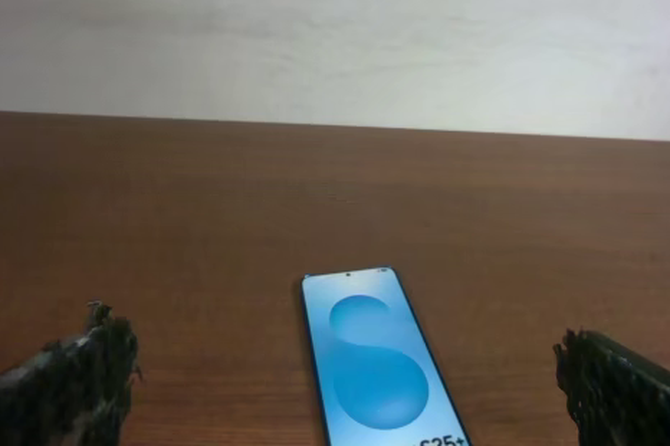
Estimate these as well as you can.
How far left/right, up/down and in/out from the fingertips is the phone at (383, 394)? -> 1.5 cm to the right, 15.5 cm down, 12.0 cm forward
